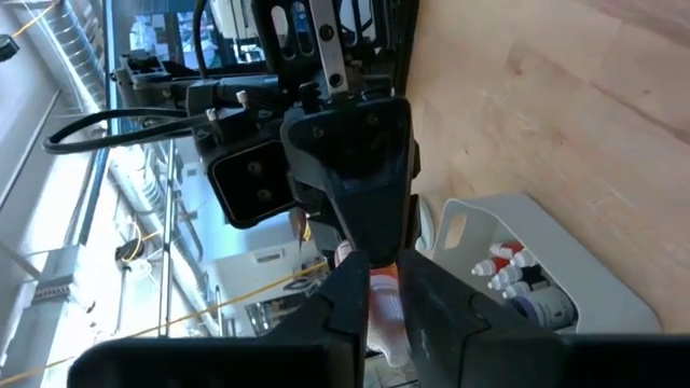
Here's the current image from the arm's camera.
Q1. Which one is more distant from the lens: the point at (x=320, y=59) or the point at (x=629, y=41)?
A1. The point at (x=629, y=41).

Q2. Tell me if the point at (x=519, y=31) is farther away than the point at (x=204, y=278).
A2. Nope.

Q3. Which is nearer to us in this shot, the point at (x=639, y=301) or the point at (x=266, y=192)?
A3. The point at (x=266, y=192).

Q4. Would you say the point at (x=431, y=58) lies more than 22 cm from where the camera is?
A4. Yep.

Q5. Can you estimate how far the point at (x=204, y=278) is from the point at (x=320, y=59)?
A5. 498.0 cm.

